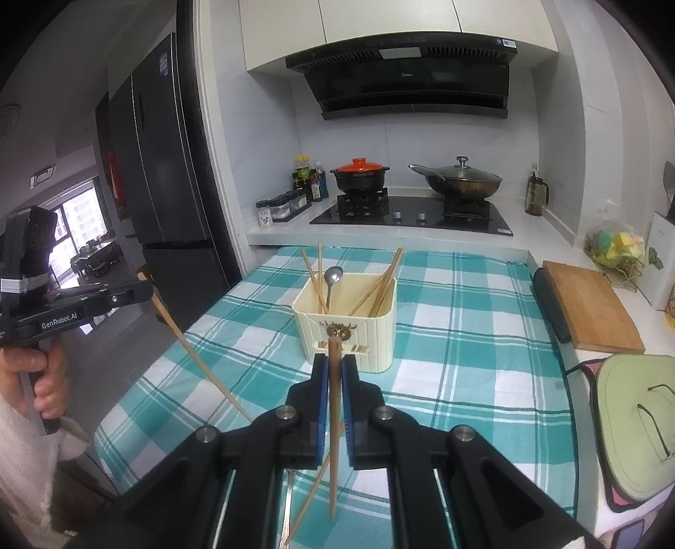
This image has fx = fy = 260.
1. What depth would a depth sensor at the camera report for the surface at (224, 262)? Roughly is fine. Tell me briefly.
Around 1040 millimeters.
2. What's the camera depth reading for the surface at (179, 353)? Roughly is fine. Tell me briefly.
Depth: 516 millimeters.
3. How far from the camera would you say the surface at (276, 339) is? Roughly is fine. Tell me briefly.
530 millimeters.
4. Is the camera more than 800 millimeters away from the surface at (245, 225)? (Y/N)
Y.
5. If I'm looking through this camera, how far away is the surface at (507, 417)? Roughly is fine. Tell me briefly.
Looks like 294 millimeters.
